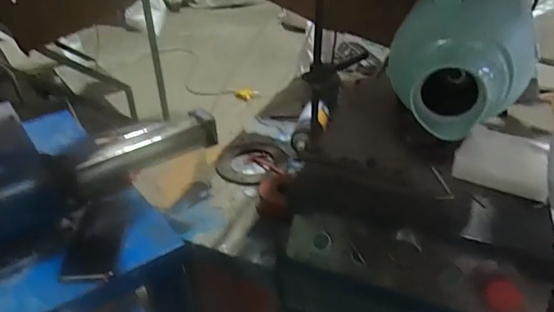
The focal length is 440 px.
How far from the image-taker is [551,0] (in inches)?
46.26

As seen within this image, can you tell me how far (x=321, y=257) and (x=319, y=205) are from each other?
77mm

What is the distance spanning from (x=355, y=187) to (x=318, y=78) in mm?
163

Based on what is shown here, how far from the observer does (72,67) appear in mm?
2101

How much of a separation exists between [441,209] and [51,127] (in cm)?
81.2

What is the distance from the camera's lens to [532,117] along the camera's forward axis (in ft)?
2.517

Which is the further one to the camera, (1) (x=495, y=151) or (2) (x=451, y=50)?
(1) (x=495, y=151)

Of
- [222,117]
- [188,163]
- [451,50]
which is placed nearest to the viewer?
[451,50]

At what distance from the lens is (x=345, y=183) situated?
0.640 metres

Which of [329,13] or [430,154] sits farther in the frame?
[329,13]

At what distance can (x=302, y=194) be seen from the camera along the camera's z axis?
662mm

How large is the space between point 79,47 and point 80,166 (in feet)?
7.454

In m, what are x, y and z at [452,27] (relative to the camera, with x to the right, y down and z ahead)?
(0.178, -0.131, 0.456)

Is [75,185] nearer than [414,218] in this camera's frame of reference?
No

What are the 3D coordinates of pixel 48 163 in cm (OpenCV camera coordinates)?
(-37.0, 1.2, 68.3)

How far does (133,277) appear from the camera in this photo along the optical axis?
0.602 metres

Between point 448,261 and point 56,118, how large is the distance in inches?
34.10

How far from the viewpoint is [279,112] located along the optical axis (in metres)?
1.194

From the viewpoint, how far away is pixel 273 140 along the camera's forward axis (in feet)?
3.353

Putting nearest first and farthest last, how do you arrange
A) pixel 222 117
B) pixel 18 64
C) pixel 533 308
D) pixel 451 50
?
pixel 451 50 < pixel 533 308 < pixel 18 64 < pixel 222 117

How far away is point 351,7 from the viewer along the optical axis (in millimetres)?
811

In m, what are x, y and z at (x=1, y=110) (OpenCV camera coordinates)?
(-0.477, -0.078, 0.730)

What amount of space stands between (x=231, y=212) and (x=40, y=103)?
211.9cm
